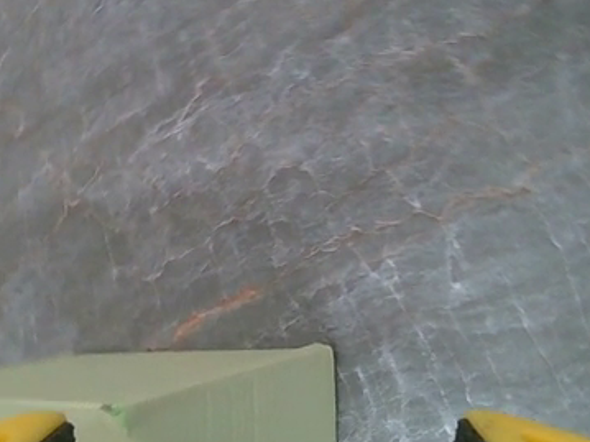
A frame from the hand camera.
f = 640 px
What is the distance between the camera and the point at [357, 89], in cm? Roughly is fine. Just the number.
24
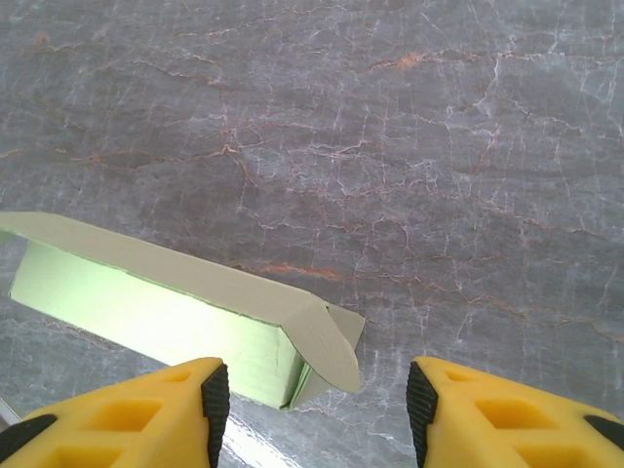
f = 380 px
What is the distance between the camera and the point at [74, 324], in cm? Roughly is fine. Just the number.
17
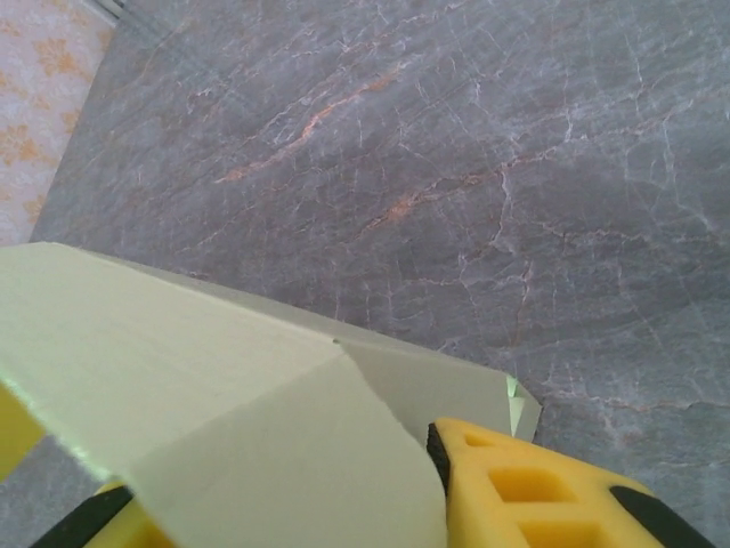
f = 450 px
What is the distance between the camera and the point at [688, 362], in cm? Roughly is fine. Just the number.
16
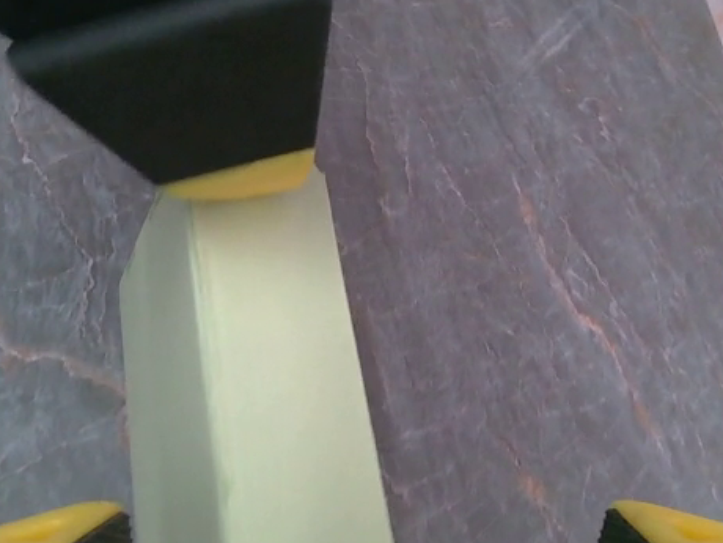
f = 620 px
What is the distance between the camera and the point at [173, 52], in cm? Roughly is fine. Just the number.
11
